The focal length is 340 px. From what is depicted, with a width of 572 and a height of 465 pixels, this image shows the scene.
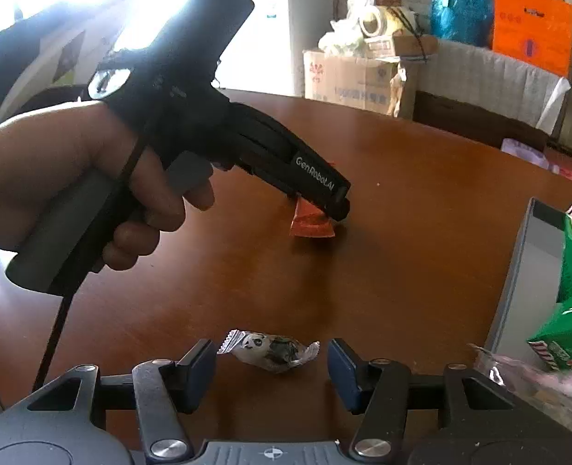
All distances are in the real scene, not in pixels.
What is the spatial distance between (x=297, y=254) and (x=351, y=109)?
343 mm

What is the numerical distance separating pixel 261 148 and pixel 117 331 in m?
0.146

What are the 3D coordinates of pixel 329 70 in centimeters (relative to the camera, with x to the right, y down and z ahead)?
(21.1, -77.1, 150.3)

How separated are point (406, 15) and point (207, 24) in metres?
1.588

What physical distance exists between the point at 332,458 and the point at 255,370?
0.137 meters

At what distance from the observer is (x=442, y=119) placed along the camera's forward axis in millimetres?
1667

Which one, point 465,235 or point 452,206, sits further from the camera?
point 452,206

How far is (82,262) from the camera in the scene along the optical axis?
15.6 cm

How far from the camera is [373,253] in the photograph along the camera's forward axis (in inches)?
9.87

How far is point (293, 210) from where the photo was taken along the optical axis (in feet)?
0.970

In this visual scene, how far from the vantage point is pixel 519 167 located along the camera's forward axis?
37.3cm

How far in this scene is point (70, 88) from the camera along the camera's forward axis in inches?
34.34

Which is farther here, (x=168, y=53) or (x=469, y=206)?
(x=469, y=206)

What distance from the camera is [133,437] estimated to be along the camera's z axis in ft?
0.438

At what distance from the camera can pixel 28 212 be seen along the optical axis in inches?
5.43

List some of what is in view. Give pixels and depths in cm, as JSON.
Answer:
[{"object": "candy", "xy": [268, 350], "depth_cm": 18.6}]

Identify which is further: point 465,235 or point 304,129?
point 304,129

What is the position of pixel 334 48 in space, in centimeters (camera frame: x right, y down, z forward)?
(23.9, -88.5, 148.4)
